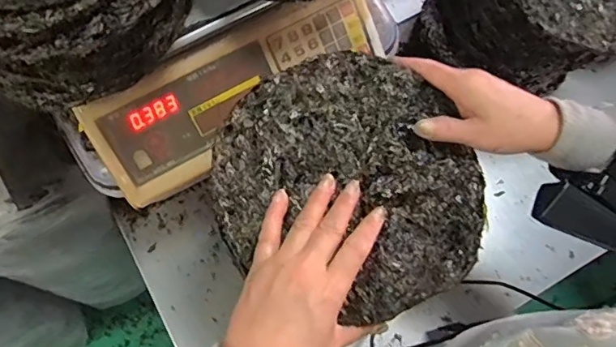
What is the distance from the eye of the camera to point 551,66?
0.628m

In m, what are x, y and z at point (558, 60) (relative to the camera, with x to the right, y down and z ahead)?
(0.303, -0.137, 0.617)

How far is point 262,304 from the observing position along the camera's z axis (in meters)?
0.311

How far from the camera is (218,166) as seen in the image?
37.2 centimetres

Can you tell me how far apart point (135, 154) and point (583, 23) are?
19.54 inches

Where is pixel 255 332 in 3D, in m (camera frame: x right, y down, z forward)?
(-0.031, 0.094, 0.303)

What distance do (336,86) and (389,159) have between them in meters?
0.070

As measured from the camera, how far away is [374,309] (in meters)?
0.339

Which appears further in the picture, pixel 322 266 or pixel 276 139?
pixel 276 139

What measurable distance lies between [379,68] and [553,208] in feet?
0.535

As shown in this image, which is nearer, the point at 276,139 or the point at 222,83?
the point at 276,139

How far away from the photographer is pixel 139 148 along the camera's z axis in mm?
523

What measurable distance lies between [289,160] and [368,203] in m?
0.066

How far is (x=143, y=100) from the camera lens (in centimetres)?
51.2

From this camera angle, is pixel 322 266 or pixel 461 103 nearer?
pixel 322 266

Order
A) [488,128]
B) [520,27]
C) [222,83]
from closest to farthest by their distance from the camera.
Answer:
[488,128] < [222,83] < [520,27]

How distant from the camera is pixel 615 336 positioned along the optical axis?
284 mm

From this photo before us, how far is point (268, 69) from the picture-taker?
0.544 meters

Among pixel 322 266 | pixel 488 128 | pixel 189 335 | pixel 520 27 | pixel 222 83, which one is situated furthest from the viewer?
pixel 189 335

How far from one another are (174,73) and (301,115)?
0.616ft

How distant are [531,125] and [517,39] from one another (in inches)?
11.15

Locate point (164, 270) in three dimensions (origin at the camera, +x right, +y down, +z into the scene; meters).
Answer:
(-0.197, 0.132, 0.698)

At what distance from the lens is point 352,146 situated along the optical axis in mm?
386
